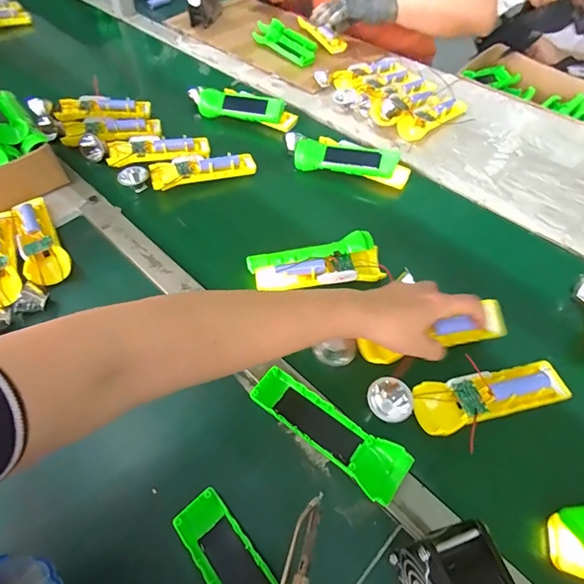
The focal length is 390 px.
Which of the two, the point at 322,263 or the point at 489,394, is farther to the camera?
the point at 322,263

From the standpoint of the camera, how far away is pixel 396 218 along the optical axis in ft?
2.102

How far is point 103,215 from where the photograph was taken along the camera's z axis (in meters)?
0.580

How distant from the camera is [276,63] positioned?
0.897 metres

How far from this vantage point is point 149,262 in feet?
1.712

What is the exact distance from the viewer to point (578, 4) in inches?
34.48

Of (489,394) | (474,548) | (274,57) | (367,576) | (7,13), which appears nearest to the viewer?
(474,548)

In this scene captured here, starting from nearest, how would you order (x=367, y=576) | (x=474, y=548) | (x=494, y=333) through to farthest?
(x=474, y=548)
(x=367, y=576)
(x=494, y=333)

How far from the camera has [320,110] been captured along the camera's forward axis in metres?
0.771

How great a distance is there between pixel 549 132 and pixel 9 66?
1.428 m

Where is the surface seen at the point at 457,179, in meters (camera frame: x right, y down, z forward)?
(0.269, -0.182, 0.636)

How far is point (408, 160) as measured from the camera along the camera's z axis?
65.5 cm

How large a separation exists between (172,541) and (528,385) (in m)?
0.377

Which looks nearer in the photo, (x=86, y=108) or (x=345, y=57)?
(x=86, y=108)

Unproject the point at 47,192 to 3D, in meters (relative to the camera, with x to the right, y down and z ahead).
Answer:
(-0.372, -0.152, 0.596)

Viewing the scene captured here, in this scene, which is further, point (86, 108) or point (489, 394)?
point (86, 108)

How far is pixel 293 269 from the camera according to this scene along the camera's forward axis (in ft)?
1.603

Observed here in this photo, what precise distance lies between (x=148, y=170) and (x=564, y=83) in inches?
36.87

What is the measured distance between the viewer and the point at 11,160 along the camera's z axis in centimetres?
54.1

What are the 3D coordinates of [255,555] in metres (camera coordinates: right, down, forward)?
(-0.031, 0.218, 0.323)

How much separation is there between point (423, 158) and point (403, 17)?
416mm

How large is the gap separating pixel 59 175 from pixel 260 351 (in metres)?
0.495

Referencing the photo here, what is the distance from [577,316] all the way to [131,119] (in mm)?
767
